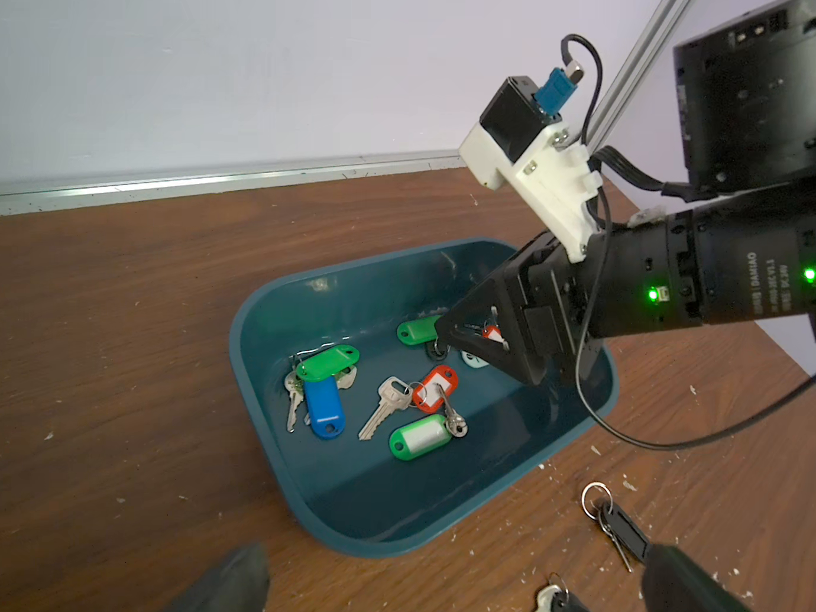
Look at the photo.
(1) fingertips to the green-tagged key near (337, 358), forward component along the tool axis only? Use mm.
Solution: 189 millimetres.
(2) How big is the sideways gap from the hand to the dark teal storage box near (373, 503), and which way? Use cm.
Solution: Best guess: 4.7 centimetres to the left.
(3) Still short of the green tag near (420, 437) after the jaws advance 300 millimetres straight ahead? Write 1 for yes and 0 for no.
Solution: 0
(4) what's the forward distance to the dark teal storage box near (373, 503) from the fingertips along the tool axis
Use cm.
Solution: The dark teal storage box near (373, 503) is 11.6 centimetres ahead.
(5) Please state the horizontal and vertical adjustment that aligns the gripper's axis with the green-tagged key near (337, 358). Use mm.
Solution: To line the gripper up with the green-tagged key near (337, 358) in its own frame, it should move 80 millimetres to the left and 65 millimetres down.
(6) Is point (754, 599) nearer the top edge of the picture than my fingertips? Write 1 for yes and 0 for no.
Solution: 0.
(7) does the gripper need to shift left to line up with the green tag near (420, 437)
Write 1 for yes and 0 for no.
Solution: 1
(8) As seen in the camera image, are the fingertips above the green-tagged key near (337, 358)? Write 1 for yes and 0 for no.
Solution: 0.
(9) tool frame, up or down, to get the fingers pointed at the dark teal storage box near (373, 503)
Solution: In gripper coordinates, pointing straight at the dark teal storage box near (373, 503) requires the gripper to move down.
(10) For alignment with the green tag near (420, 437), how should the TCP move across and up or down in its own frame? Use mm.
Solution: The in-plane displacement from the gripper axis to the green tag near (420, 437) amounts to 19 millimetres to the left and 104 millimetres down.
